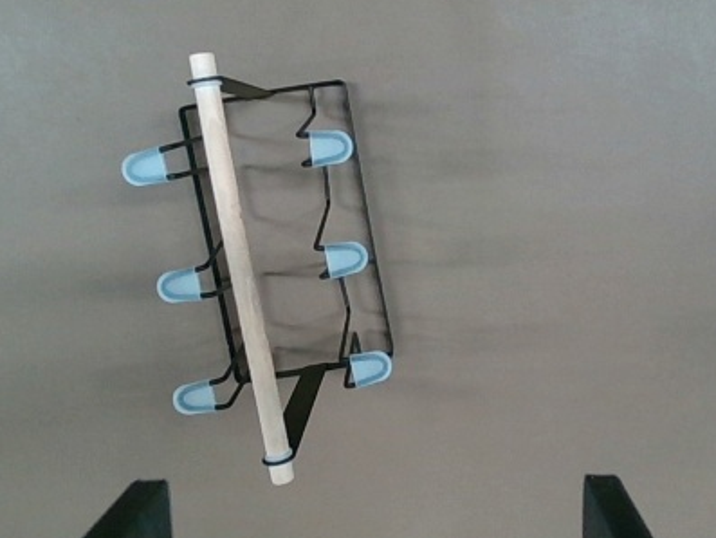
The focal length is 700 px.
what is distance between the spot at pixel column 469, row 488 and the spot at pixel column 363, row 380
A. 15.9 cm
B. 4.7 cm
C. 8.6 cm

A

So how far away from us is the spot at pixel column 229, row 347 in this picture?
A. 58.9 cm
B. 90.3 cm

A

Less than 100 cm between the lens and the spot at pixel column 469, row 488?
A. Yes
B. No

A

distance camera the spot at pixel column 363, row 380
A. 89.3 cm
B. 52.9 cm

B

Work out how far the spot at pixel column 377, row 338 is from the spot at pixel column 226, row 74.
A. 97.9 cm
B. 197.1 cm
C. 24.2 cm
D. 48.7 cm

C

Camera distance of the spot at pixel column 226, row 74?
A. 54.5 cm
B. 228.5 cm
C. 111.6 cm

A

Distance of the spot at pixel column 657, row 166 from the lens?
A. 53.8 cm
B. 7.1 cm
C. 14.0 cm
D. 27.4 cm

A

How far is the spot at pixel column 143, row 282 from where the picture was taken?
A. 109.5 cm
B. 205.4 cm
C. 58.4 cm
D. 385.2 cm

C

